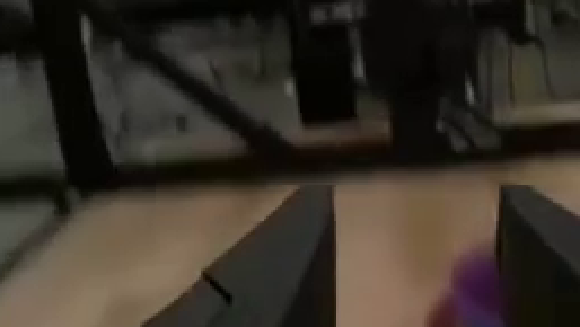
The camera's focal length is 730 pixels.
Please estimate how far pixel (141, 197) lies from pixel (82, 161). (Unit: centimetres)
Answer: 7.3
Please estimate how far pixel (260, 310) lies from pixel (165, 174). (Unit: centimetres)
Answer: 77.9
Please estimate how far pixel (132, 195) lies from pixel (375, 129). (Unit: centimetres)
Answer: 28.3
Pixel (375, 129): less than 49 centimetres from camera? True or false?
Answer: false
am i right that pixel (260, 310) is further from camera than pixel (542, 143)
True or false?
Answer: false
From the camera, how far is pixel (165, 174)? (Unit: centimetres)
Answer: 83.7
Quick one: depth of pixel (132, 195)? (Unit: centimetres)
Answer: 81.7
